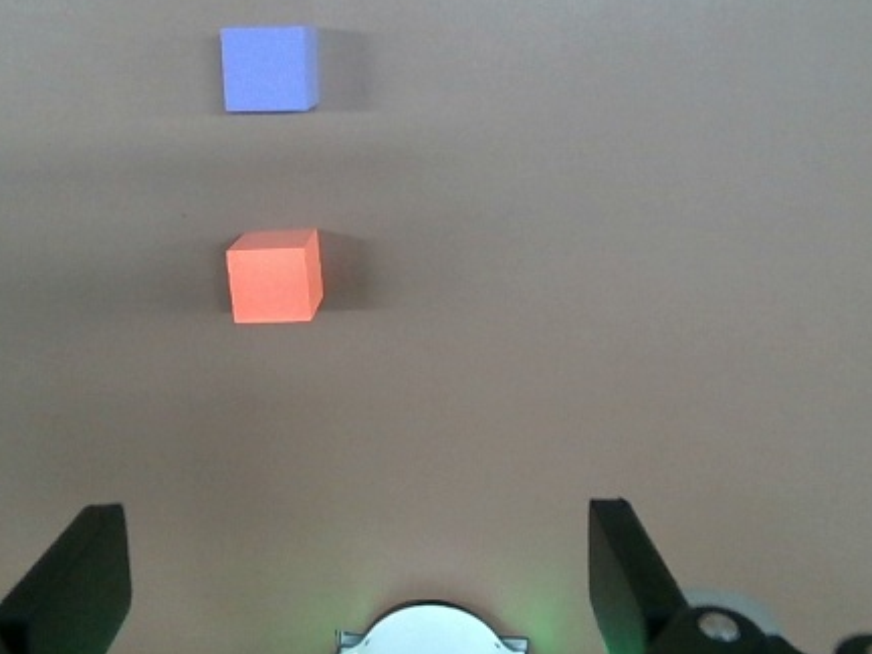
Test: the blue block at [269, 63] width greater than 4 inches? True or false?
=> False.
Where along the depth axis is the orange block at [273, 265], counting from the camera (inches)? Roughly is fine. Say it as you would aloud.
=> Twenty-four inches.
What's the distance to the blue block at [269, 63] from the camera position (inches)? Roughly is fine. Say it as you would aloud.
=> Twenty-two inches.
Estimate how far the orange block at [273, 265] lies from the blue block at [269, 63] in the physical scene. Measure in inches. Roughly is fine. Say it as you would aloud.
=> Six inches.
